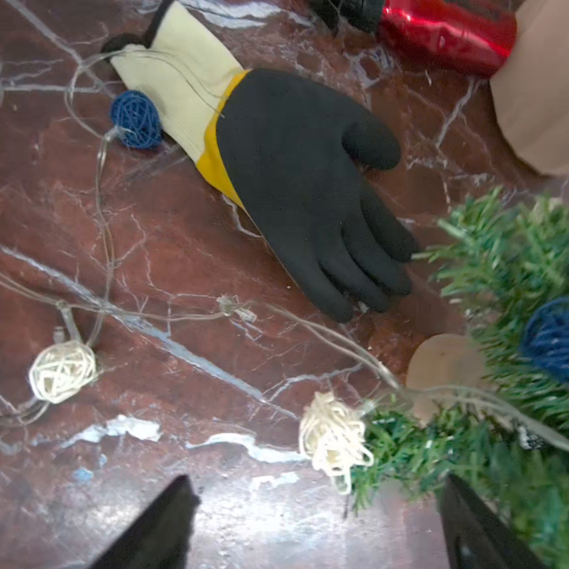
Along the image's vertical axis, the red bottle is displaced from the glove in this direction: up.
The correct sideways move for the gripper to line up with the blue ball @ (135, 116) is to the left.
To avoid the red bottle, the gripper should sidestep left.
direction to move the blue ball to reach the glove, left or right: right
